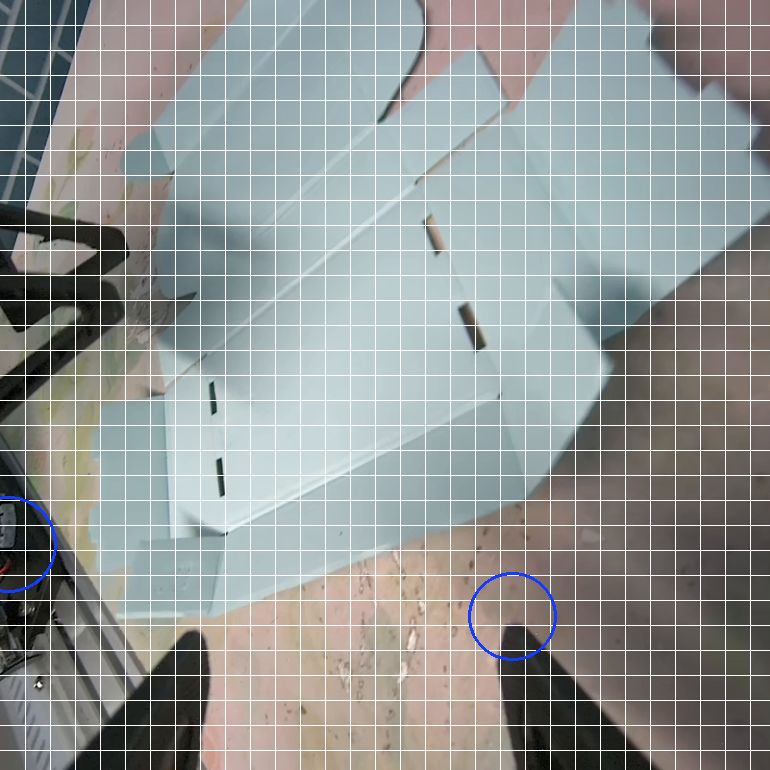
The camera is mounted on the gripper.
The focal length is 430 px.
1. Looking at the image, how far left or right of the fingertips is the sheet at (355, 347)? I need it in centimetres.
0.6 cm right
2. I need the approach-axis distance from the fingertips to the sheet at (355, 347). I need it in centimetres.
12.6 cm
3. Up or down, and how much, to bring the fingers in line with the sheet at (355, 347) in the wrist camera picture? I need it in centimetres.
1.9 cm up
